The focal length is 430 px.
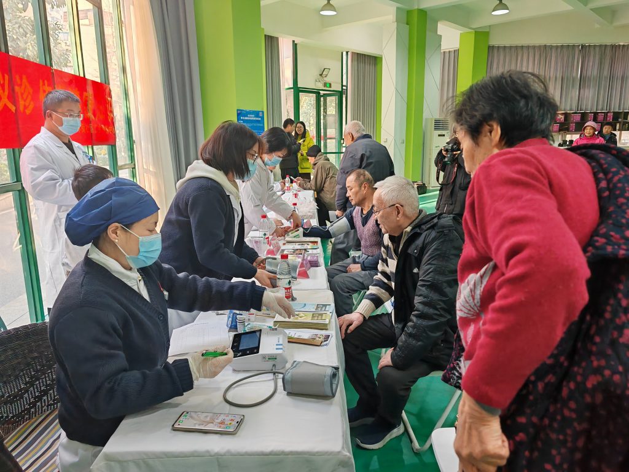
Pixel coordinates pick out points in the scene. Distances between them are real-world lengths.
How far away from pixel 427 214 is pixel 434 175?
8.30 meters

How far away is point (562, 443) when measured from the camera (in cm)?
77

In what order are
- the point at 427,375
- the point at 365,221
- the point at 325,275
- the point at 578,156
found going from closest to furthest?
the point at 578,156 < the point at 427,375 < the point at 325,275 < the point at 365,221

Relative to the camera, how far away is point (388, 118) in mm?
8852

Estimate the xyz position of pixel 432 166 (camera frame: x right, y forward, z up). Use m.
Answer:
(2.65, 9.73, 1.57)

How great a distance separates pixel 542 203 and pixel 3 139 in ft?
9.23

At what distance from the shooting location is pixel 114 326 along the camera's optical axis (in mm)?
1157

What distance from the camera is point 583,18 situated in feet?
33.0

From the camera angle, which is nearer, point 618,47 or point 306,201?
point 306,201

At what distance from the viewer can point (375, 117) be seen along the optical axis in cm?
1122

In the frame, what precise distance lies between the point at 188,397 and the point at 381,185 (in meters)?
1.41

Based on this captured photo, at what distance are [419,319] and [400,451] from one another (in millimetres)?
661

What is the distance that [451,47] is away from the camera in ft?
38.0

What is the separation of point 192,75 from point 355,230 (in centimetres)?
271

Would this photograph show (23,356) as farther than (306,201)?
No

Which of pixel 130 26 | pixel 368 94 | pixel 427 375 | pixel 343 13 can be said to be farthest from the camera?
pixel 368 94

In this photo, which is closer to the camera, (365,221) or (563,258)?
(563,258)

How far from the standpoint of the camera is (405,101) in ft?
28.8

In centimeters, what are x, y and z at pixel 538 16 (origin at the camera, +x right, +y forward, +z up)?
(474, 916, 465)

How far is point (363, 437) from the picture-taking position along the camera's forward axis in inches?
79.0

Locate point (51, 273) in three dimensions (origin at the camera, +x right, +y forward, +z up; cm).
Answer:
(-172, 283, -24)

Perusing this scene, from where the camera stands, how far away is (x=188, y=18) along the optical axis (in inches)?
187

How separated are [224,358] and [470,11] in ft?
35.0
